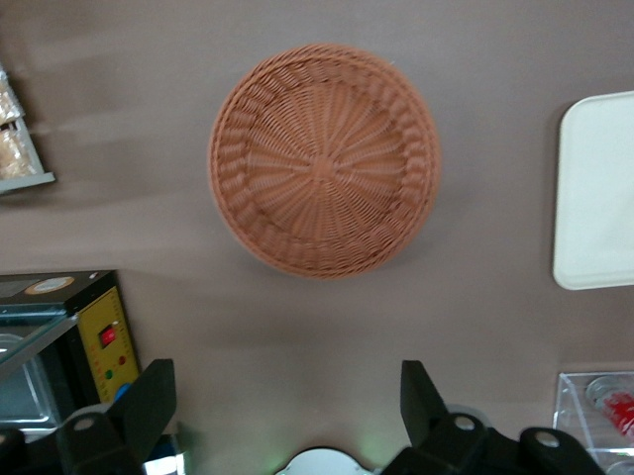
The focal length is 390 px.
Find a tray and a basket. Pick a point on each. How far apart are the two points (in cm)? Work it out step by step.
Tray: pixel (599, 189), depth ≈ 52.0 cm
Basket: pixel (324, 159), depth ≈ 52.1 cm
Difference across the image ≈ 37.7 cm
Depth difference = 52.1 - 52.0 = 0.1 cm
Distance = sqrt(difference across the image^2 + depth difference^2) = sqrt(37.7^2 + 0.1^2) = 37.7 cm
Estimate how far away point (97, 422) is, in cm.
10.5
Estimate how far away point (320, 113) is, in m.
0.503
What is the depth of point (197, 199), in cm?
56.6
